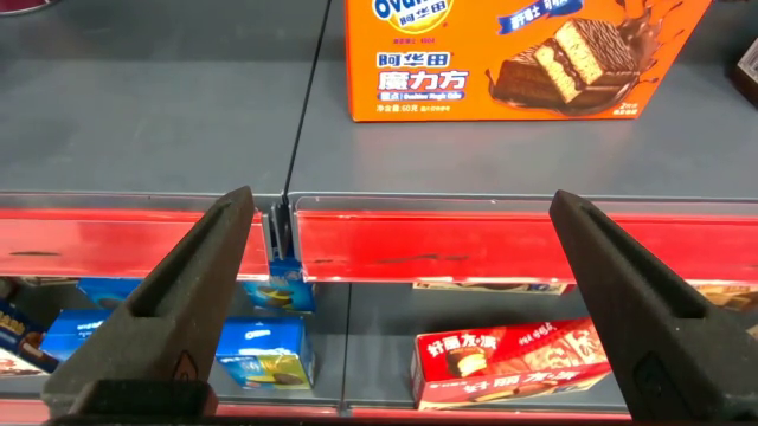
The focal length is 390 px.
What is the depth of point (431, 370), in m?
0.422
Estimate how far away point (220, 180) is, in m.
0.210
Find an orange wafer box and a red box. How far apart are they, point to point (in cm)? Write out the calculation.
Orange wafer box: pixel (456, 59), depth ≈ 20.8 cm
Red box: pixel (477, 366), depth ≈ 42.4 cm
Gap in the image plane ≈ 26.0 cm
Depth gap = 42.4 - 20.8 = 21.6 cm
Distance = √(gap in the image plane² + depth gap²) = √(26.0² + 21.6²) = 33.8 cm
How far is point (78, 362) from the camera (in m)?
0.065
